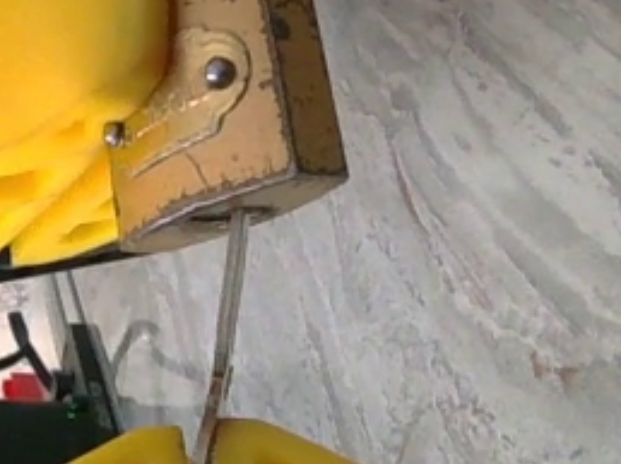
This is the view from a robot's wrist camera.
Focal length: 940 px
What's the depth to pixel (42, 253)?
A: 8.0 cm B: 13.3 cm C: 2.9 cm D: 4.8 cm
B: 13.3 cm
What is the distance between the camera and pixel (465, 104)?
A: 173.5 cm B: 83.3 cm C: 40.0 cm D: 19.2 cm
D: 19.2 cm
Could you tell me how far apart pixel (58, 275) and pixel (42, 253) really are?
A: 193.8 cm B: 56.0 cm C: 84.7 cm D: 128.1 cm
B: 56.0 cm
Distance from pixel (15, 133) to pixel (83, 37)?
1.2 cm
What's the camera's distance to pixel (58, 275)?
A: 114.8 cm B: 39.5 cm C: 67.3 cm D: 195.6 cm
C: 67.3 cm
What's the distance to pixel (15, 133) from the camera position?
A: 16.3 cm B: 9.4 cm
B: 9.4 cm
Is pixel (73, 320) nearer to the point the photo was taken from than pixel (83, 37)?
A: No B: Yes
A: No
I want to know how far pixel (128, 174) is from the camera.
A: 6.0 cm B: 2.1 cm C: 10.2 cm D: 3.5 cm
C: 10.2 cm
